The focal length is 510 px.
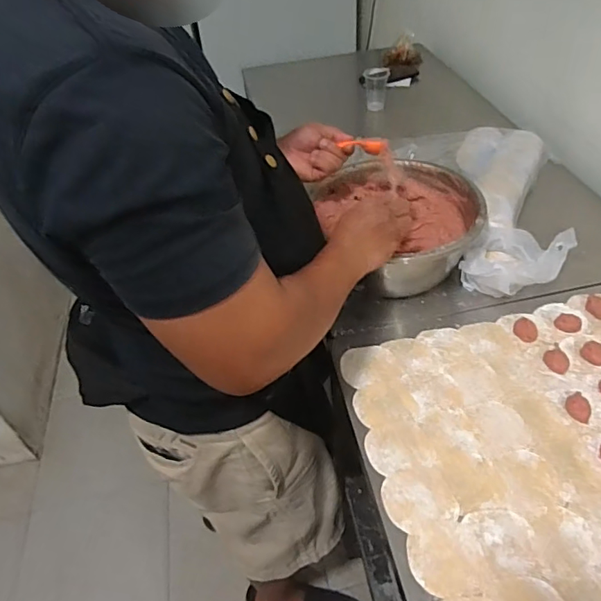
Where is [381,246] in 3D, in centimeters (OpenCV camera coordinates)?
(10.6, -7.1, 66.6)

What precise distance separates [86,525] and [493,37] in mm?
1625

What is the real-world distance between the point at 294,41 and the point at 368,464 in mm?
2407

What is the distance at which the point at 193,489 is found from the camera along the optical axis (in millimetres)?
766

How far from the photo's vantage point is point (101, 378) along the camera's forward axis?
681 mm

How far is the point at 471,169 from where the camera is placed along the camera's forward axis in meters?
1.00

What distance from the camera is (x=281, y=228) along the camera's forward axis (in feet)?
1.86

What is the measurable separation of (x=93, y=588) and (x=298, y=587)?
51.9 centimetres

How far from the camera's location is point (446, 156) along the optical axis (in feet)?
3.48

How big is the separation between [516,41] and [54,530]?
168.2 cm

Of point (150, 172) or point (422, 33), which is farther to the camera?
point (422, 33)

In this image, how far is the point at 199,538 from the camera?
50.17 inches

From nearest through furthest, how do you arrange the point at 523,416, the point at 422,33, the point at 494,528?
1. the point at 494,528
2. the point at 523,416
3. the point at 422,33

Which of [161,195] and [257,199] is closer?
[161,195]

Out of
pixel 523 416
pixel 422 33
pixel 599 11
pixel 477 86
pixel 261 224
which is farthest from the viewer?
pixel 422 33

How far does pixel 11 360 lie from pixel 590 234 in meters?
1.52

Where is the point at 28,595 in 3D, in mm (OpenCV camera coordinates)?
(-676, 732, 1264)

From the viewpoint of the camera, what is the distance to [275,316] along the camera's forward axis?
0.45 m

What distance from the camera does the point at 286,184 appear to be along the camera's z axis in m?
0.61

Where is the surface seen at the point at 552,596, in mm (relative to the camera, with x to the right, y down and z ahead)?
(256, 300, 507)

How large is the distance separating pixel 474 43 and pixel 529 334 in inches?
36.65

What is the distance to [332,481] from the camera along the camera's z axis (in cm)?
89.9

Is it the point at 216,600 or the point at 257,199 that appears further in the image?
the point at 216,600
